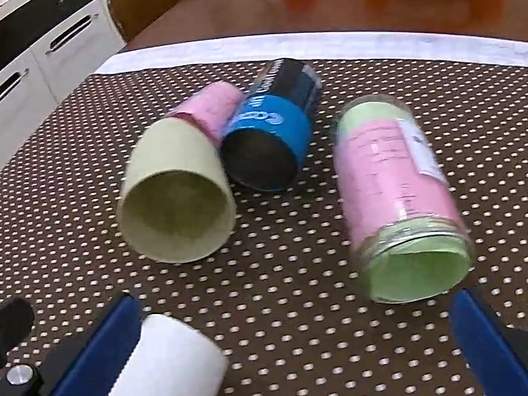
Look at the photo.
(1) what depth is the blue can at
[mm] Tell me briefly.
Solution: Its depth is about 271 millimeters.
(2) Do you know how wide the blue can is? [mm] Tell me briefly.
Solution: 59 millimeters or so.
